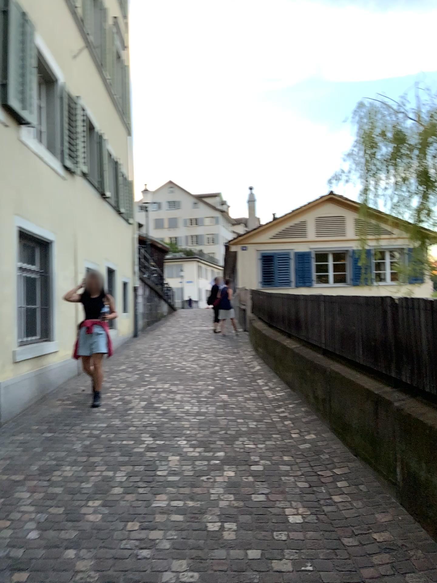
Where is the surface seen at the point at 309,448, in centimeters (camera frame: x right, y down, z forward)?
(79, 140, 417)

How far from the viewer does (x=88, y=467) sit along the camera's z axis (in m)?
3.83

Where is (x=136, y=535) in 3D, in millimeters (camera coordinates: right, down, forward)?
(-469, 1446, 2818)

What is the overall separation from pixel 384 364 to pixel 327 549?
4.44 feet

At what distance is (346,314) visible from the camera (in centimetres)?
430

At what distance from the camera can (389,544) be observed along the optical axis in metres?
2.71

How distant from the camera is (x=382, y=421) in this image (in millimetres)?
3334

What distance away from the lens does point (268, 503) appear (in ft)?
10.5

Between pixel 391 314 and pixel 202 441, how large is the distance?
208 centimetres

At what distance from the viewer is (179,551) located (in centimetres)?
266

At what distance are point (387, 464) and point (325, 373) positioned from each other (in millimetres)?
1534

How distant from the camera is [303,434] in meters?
4.52

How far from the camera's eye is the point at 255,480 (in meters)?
3.57

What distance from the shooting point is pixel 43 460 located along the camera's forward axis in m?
3.98

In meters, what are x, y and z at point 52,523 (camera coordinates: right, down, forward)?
(-1.00, 1.44, 2.94)
